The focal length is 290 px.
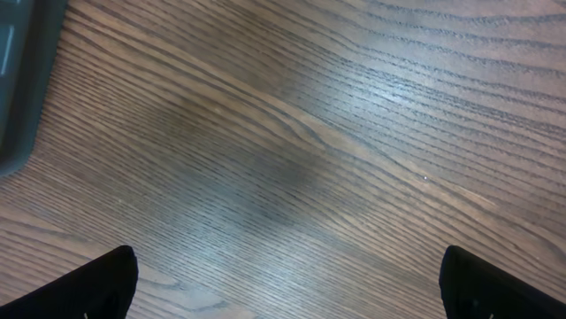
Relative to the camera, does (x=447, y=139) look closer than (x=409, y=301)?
Yes

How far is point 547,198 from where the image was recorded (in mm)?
198

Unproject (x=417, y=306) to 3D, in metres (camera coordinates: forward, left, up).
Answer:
(0.223, -0.105, -0.114)

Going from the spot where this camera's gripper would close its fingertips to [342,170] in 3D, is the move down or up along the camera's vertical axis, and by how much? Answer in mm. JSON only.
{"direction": "up", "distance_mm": 27}

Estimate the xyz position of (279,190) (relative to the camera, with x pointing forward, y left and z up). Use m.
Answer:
(0.203, 0.003, -0.021)

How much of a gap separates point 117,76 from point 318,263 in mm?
192

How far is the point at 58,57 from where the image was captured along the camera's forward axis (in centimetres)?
18.5

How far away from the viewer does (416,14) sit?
17.2 cm

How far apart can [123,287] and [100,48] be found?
0.162m

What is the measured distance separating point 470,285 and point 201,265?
0.190 meters

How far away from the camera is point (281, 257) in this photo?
0.216 m

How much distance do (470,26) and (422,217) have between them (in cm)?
12.7

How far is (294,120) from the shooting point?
19.1 centimetres

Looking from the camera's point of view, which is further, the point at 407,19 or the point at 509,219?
the point at 509,219

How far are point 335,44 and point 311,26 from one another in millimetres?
19

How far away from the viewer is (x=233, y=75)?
185mm

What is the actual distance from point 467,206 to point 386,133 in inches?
3.16

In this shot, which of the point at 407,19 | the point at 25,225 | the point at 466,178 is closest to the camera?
the point at 407,19

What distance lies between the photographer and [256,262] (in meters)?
0.218

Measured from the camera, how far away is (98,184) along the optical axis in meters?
0.207

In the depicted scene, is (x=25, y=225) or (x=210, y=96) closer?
(x=210, y=96)

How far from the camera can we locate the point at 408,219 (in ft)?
0.673

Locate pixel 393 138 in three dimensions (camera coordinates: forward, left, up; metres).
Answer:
(0.191, -0.073, 0.014)

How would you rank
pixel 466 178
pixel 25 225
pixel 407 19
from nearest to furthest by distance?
pixel 407 19 < pixel 466 178 < pixel 25 225

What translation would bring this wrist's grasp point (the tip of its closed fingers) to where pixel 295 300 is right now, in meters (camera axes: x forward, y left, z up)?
(0.131, -0.010, -0.077)

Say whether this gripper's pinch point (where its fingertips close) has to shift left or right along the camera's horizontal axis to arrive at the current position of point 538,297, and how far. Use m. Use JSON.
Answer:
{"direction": "right", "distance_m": 0.058}

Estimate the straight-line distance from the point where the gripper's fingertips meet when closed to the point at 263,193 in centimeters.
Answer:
11.0
